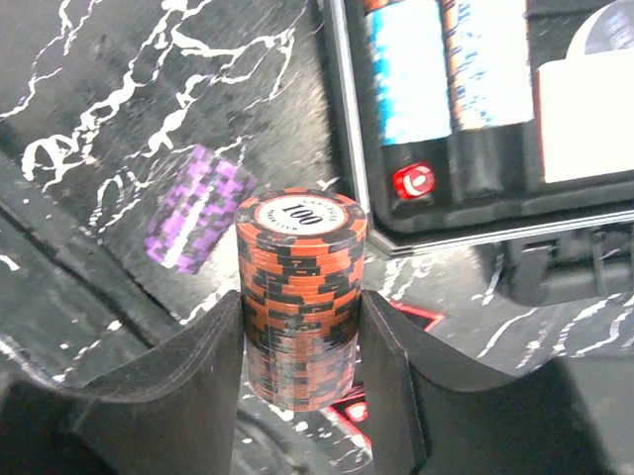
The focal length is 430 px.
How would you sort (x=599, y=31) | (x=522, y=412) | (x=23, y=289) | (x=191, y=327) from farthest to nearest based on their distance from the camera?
1. (x=23, y=289)
2. (x=599, y=31)
3. (x=191, y=327)
4. (x=522, y=412)

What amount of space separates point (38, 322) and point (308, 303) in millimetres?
246

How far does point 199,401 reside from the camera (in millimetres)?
76

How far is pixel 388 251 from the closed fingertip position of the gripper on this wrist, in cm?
9.3

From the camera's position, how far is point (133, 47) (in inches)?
9.91

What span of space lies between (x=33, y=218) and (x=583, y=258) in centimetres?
35.3

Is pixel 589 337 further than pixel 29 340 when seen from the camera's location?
Yes

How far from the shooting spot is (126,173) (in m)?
0.26

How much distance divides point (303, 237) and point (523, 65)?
178 millimetres

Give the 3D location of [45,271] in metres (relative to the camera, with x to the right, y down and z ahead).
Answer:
(-0.179, 0.022, 0.277)

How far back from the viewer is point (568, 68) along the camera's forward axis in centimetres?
23.7

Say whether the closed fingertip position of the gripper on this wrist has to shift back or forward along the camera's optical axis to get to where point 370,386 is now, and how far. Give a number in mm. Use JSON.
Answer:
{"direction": "back", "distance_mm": 38}

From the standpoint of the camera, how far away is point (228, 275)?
28.0cm

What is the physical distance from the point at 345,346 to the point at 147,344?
20.1 centimetres

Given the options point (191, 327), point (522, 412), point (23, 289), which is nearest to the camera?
point (522, 412)

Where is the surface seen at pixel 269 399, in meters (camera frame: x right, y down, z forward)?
(-0.016, 0.054, 0.143)

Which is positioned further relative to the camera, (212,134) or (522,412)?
(212,134)

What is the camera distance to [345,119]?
0.23 meters

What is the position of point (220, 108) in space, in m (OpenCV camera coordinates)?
(-0.059, -0.079, 0.261)

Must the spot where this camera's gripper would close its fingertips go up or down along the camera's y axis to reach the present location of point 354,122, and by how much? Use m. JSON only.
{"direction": "up", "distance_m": 0.079}

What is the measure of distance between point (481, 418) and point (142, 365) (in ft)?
0.20

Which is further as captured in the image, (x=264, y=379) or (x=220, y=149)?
(x=220, y=149)

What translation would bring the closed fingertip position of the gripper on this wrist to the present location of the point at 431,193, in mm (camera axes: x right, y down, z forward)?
(73, -47, 109)

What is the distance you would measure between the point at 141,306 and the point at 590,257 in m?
0.29

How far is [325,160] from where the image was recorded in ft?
0.89

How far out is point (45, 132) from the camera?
25.7 cm

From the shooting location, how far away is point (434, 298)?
290mm
